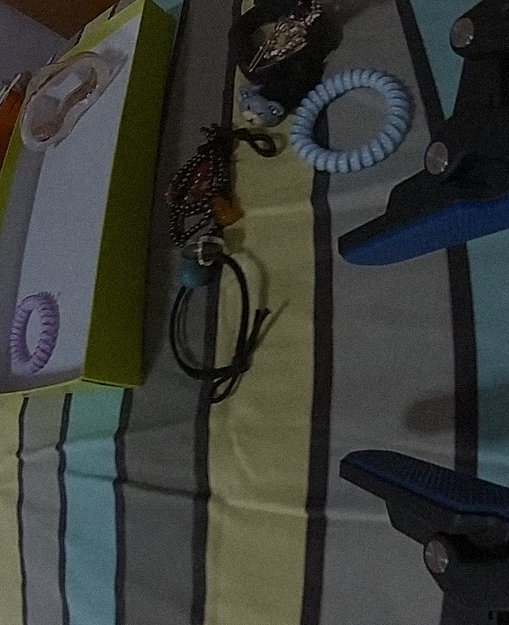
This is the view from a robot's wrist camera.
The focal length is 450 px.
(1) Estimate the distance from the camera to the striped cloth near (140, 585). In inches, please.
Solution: Maybe 6.9 inches.
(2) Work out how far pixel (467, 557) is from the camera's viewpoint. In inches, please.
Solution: The depth is 2.6 inches.
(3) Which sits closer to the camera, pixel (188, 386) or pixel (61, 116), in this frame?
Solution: Pixel (188, 386).
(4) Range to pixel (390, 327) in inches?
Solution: I'd estimate 5.9 inches.
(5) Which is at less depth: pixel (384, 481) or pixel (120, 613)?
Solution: Going with pixel (384, 481).
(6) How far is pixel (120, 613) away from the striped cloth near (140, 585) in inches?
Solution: That's roughly 1.0 inches.
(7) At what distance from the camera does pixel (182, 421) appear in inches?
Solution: Close to 7.3 inches.
